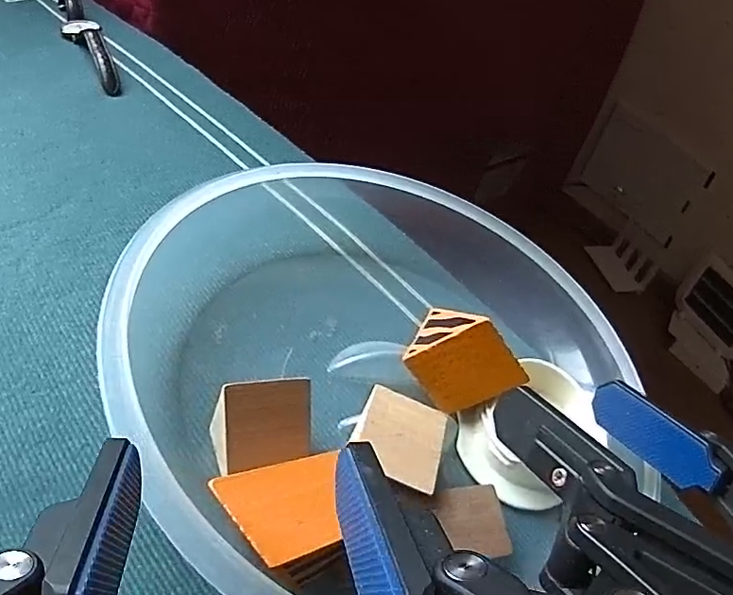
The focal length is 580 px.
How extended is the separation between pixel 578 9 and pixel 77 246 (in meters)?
1.194

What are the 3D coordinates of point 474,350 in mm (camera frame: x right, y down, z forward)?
(40, 19, 209)

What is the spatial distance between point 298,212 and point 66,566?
9.03 inches

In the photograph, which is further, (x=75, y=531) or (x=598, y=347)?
(x=598, y=347)

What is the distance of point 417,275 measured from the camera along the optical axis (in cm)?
29.5

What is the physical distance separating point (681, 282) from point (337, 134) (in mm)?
1606

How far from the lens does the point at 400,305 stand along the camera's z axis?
0.902 feet

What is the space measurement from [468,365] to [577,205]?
195.5 centimetres

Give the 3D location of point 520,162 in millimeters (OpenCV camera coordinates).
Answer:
(375, -312, 1327)

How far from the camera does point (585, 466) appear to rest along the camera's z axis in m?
0.142

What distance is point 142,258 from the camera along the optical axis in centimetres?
19.0

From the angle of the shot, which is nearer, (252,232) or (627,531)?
(627,531)

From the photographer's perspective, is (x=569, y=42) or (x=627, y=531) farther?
(x=569, y=42)

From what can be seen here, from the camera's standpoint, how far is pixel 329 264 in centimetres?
27.6

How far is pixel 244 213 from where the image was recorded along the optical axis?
0.249 m

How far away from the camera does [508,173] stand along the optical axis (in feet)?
4.235

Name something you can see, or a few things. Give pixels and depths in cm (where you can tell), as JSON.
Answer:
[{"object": "pale block", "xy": [408, 438], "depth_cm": 19.5}, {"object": "long orange block", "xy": [281, 514], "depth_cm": 14.3}, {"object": "small brown block", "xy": [474, 518], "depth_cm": 18.8}, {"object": "clear plastic bowl", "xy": [129, 325]}]

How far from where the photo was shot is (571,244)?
6.176 ft
